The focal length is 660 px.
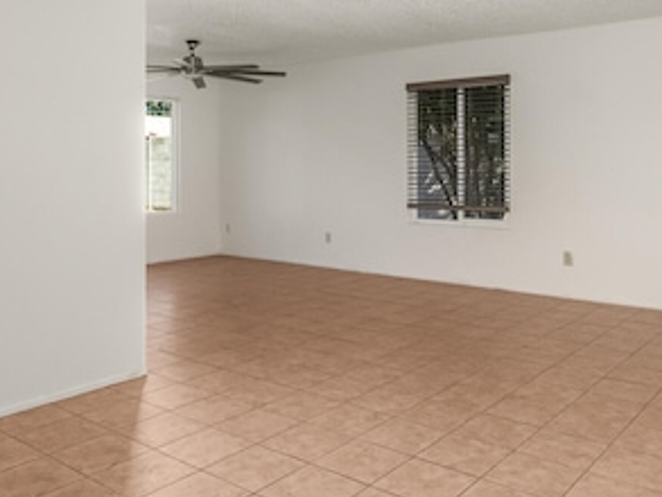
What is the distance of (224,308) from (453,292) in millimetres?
2136

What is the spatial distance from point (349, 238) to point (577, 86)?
121 inches

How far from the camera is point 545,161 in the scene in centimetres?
602

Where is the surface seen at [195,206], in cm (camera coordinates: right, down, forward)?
(-173, -58, 863)

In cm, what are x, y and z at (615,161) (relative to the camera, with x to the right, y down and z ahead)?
(248, -77, 559)

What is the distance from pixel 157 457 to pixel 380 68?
5.24 m

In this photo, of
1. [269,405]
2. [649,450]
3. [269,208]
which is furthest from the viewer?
[269,208]

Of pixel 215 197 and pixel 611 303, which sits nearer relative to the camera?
pixel 611 303

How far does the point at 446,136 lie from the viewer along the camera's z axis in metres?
6.74

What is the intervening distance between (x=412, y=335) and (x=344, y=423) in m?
1.69

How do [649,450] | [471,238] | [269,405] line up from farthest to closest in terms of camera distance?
[471,238], [269,405], [649,450]

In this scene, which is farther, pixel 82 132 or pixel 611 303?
pixel 611 303

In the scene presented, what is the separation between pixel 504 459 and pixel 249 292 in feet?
12.9

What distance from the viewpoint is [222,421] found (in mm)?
3314

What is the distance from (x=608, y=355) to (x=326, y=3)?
3178 mm

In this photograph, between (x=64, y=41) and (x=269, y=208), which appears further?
(x=269, y=208)

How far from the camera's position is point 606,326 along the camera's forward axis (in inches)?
197

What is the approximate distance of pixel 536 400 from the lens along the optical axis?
353 centimetres

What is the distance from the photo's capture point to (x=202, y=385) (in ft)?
12.5

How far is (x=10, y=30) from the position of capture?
3169 millimetres

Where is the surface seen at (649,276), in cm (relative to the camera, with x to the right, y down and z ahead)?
(268, 22, 552)

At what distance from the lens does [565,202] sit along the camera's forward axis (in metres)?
5.93

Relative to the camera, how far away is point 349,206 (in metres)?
7.62
